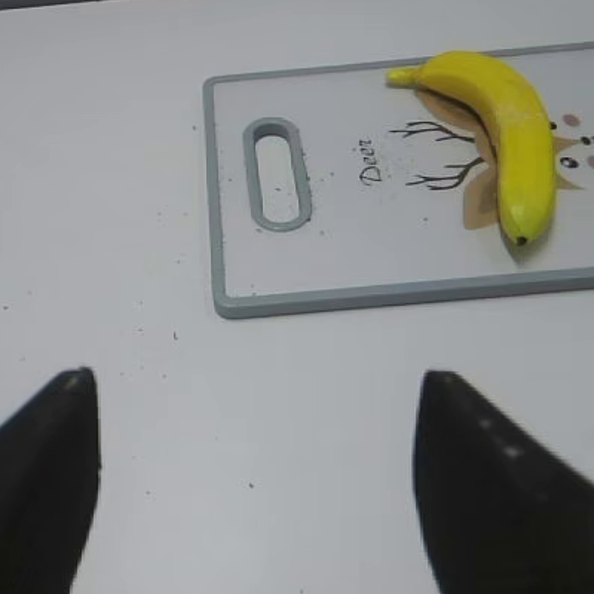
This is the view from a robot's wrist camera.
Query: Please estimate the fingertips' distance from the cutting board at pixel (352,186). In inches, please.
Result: roughly 14.7 inches
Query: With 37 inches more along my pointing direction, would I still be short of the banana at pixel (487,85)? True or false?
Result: false
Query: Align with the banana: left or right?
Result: Right.
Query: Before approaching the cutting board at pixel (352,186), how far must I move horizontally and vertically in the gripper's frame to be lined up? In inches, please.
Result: Right: 2.7 inches / down: 2.8 inches.
